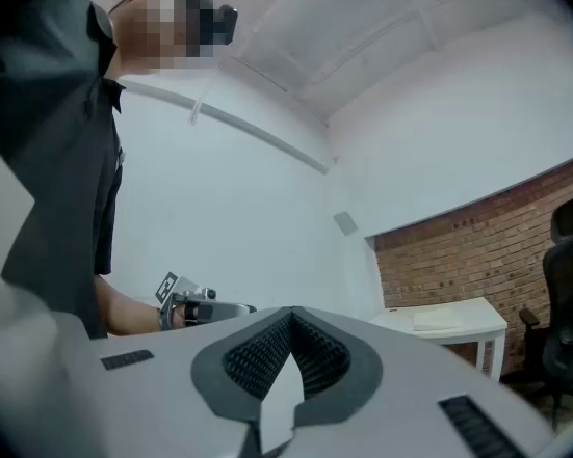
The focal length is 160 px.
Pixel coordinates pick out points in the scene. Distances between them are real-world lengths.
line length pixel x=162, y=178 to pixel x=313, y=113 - 2032 millimetres
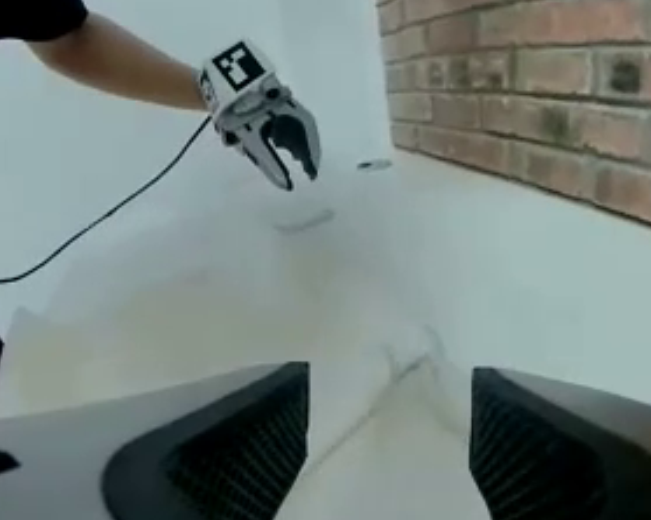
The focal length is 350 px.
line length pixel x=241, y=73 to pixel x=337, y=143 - 369 millimetres
